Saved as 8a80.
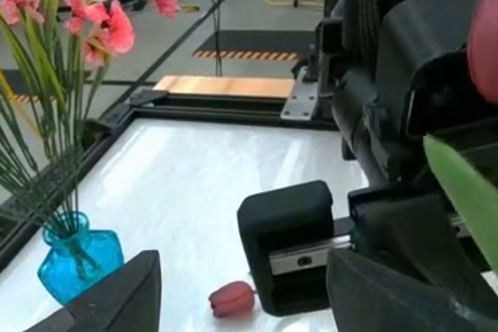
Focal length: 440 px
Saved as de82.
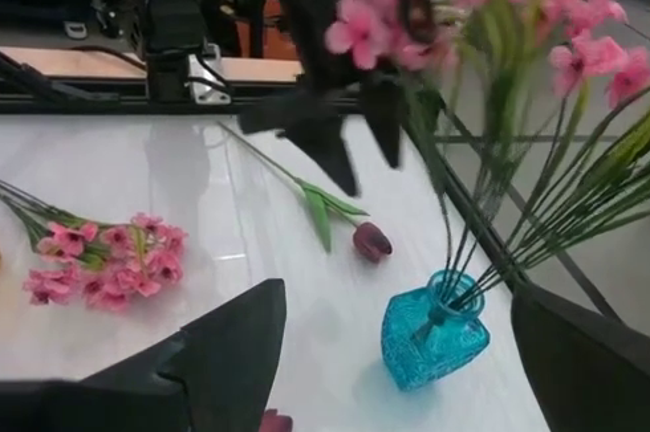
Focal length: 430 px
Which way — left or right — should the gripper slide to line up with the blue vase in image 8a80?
left
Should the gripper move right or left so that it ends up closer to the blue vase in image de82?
right
